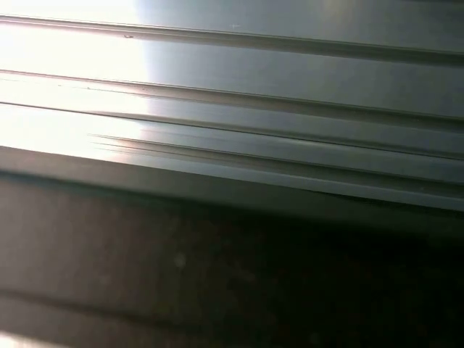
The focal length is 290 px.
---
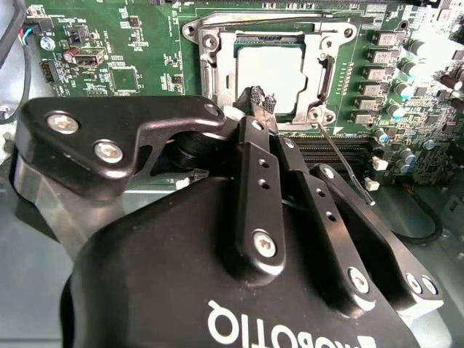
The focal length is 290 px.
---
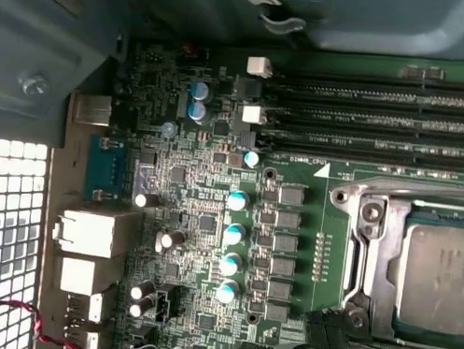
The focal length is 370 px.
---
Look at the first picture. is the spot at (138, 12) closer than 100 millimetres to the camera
No.
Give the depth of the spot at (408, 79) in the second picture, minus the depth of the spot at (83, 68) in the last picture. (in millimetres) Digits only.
61
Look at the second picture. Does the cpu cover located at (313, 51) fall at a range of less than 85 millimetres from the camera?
No.
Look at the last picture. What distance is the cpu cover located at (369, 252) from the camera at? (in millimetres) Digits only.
153
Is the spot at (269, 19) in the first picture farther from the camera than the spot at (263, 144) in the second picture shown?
Yes.
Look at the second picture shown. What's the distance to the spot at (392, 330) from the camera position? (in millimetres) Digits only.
75
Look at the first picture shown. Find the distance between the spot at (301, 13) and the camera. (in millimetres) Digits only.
175
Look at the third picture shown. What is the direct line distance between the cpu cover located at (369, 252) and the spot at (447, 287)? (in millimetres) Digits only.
33
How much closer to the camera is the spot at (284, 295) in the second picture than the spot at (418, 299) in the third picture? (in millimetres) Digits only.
78
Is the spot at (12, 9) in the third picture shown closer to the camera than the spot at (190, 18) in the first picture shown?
Yes.
